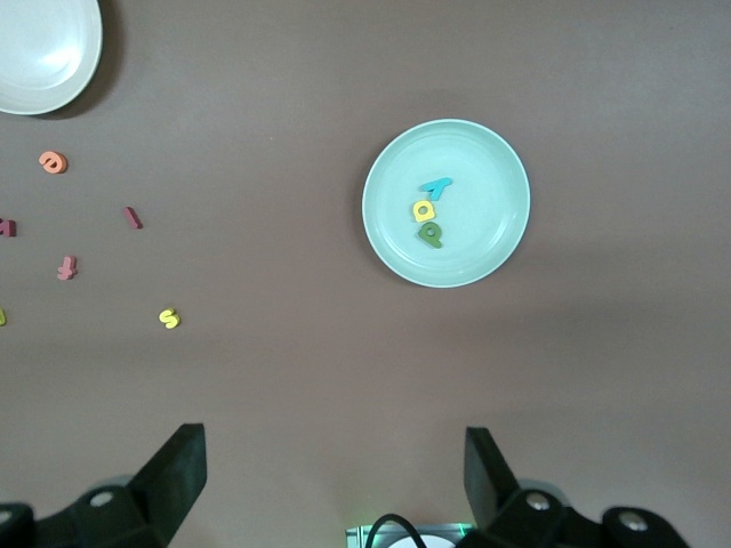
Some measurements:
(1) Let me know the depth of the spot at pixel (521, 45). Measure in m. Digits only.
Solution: 0.50
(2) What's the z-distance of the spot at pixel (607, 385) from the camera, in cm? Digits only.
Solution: 61
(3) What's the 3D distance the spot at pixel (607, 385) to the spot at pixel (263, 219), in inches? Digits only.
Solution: 20
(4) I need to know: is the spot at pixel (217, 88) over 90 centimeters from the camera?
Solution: nope
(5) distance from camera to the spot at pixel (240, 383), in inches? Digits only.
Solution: 24
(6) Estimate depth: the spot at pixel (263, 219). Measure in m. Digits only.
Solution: 0.55
